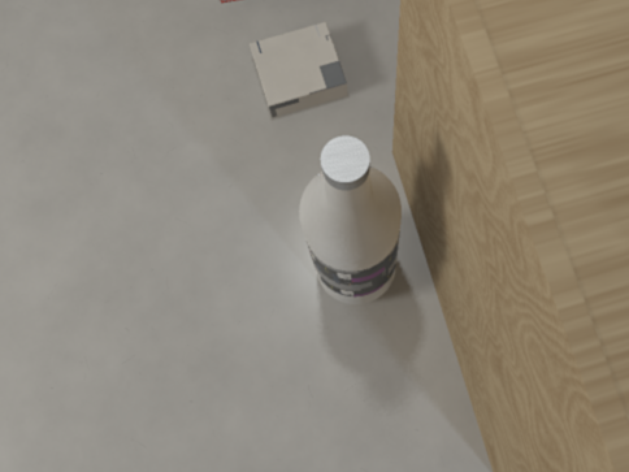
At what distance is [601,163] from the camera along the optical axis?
15.27 inches

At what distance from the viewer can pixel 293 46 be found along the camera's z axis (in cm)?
83.3

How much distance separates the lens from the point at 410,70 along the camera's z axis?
23.13 inches

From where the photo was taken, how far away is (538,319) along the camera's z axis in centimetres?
41.4

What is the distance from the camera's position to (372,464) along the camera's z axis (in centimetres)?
76.0

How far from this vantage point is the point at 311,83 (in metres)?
0.821

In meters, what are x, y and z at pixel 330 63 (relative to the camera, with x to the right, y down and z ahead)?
(0.016, -0.170, 0.825)

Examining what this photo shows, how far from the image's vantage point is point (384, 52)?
33.79 inches

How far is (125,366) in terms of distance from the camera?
79.8 centimetres

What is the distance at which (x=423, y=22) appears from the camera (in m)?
0.493
